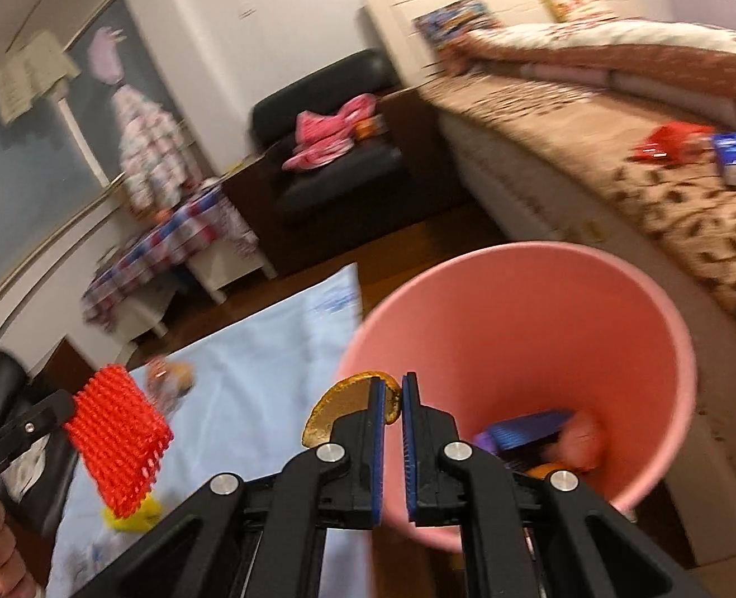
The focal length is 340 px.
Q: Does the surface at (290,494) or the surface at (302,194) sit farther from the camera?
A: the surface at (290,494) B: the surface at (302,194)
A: B
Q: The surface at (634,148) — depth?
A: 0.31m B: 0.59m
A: A
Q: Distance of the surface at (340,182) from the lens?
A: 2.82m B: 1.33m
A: B
